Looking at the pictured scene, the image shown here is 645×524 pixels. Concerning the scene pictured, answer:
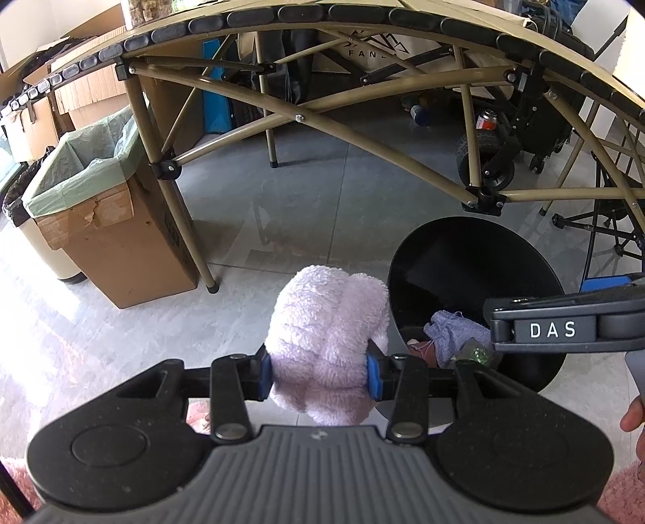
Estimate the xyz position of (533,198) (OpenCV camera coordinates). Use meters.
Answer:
(0.239, -0.080, 0.269)

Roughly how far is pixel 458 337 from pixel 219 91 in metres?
0.444

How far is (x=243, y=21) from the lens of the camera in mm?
125

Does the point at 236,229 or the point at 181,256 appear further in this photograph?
the point at 236,229

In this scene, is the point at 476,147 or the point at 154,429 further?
the point at 476,147

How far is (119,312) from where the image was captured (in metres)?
0.558

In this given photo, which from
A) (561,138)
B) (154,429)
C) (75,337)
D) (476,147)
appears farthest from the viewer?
(561,138)

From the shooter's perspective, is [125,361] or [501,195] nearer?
[501,195]

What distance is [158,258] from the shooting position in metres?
0.488

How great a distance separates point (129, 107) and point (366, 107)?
35.10 inches

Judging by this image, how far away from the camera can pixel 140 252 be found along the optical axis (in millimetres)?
460

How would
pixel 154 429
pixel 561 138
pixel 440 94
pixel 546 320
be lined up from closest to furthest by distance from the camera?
pixel 154 429
pixel 546 320
pixel 561 138
pixel 440 94

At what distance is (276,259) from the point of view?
24.93 inches

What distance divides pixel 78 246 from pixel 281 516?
54.2cm

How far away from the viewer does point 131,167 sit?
13.41 inches

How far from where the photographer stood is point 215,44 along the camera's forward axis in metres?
0.667

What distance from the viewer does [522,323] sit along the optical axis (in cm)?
13.0

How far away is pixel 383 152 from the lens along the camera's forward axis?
0.266 metres

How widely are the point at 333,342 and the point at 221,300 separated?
50.3 centimetres

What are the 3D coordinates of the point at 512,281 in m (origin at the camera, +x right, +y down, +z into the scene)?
(0.253, 0.016, 0.341)

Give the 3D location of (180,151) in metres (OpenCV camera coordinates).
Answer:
(-0.459, -0.387, 0.859)

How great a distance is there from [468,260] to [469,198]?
11.5cm

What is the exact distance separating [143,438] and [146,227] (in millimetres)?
459
